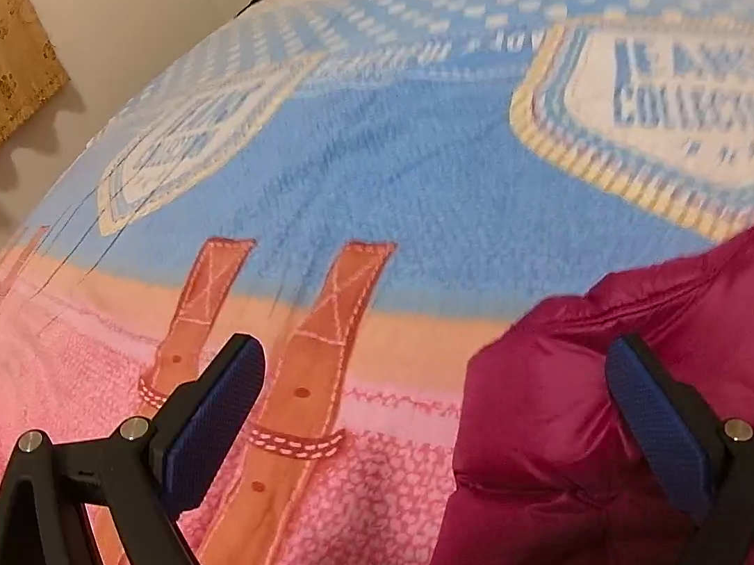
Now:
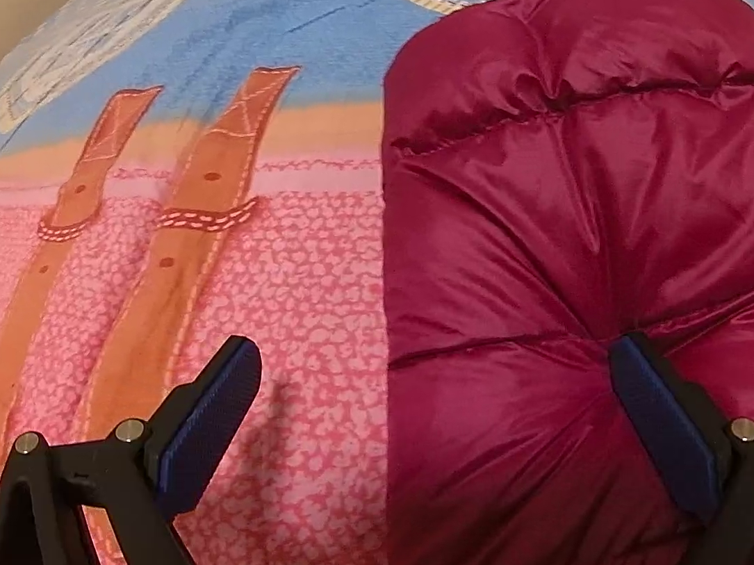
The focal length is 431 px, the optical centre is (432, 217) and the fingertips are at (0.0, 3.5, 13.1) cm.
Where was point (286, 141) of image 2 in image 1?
[376, 361]
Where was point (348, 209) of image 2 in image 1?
[429, 466]
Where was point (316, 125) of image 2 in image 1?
[407, 343]
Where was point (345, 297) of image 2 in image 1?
[415, 556]
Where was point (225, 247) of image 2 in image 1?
[312, 479]
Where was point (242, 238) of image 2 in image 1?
[329, 474]
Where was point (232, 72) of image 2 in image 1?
[325, 235]
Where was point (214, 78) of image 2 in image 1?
[306, 243]
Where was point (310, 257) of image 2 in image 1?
[389, 511]
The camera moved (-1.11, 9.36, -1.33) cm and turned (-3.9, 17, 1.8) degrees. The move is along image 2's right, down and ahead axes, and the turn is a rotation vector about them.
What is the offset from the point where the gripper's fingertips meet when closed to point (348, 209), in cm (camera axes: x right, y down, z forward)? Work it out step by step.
Same point in image 1: (429, 466)
Lens distortion: too large to triangulate
Depth ≈ 16.6 cm
Right of the camera = (x - centre x) · depth / focal length = (348 - 432) · 16.6 / 431 = -3.2 cm
Down from the camera = (y - centre y) · depth / focal length = (209 - 217) · 16.6 / 431 = -0.3 cm
Offset = (right, down, depth) - fingertips = (-3.2, -0.3, 16.6) - (0.0, 3.5, 13.1) = (-3.2, -3.8, 3.5) cm
Between the fingers? no
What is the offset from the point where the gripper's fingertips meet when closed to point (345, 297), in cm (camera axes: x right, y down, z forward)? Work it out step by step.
Same point in image 1: (415, 556)
Lens distortion: too large to triangulate
Depth ≈ 14.1 cm
Right of the camera = (x - centre x) · depth / focal length = (345 - 432) · 14.1 / 431 = -2.8 cm
Down from the camera = (y - centre y) · depth / focal length = (297 - 217) · 14.1 / 431 = 2.6 cm
Offset = (right, down, depth) - fingertips = (-2.8, 2.6, 14.1) - (0.0, 3.5, 13.1) = (-2.8, -0.9, 1.0) cm
Between the fingers? maybe
